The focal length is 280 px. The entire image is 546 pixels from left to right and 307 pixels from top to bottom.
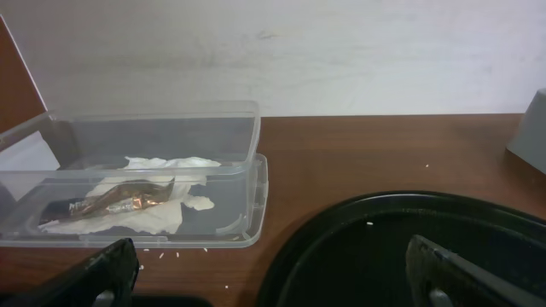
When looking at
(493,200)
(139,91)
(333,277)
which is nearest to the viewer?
(333,277)

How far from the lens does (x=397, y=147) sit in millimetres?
495

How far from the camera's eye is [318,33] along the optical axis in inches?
21.34

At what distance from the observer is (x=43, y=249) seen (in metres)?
0.317

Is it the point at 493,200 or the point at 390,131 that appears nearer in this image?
the point at 493,200

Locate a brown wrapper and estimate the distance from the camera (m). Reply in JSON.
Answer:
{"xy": [119, 203], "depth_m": 0.334}

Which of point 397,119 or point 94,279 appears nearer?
point 94,279

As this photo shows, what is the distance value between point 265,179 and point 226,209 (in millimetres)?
88

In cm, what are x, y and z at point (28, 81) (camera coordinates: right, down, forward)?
(-52.9, -15.7, 59.1)

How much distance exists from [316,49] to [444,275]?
543 millimetres

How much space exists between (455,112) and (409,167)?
0.278 meters

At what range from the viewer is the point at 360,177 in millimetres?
421

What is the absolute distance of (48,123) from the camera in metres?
0.426

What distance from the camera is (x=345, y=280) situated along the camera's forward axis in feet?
0.880

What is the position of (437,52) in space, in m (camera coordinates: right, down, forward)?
(0.328, -0.204, 0.552)

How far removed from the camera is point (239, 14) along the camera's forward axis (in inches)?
20.84

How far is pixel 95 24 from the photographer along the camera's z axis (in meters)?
0.544

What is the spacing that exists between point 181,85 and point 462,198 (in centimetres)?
54.6
